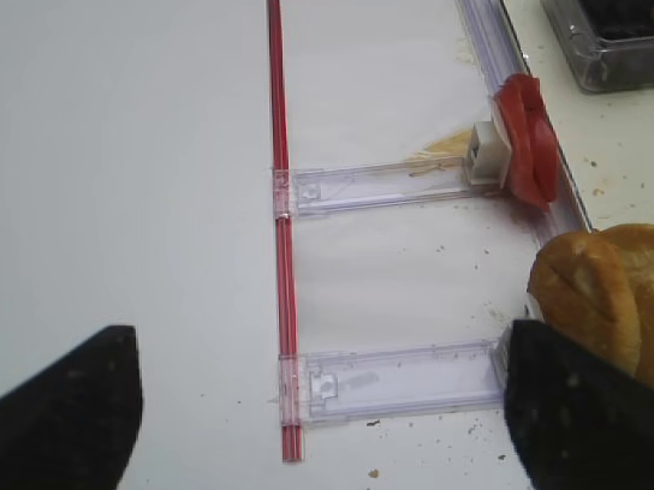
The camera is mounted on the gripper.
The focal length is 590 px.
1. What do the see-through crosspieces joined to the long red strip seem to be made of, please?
Clear plastic
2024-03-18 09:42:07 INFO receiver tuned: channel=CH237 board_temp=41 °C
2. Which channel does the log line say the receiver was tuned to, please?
CH237
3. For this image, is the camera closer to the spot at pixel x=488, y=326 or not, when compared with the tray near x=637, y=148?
Yes.
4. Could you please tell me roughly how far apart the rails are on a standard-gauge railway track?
The rails on a standard-gauge track are about 1.435 metres apart.
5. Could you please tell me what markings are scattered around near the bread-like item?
Small brown specks
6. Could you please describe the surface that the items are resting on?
The items are resting on a smooth, flat, whitish surface.
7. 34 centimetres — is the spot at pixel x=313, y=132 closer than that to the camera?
No.
